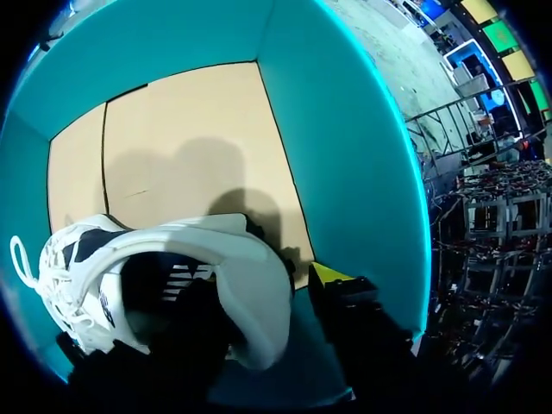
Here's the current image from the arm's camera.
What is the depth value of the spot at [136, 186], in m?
Approximately 0.144 m.
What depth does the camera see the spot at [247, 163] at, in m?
Roughly 0.178 m.
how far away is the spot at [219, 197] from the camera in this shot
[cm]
16.8 cm from the camera.
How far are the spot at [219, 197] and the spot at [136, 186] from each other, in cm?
Just about 9.2 cm.
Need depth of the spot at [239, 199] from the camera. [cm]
17.3 cm from the camera.
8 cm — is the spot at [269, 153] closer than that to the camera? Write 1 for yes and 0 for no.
0
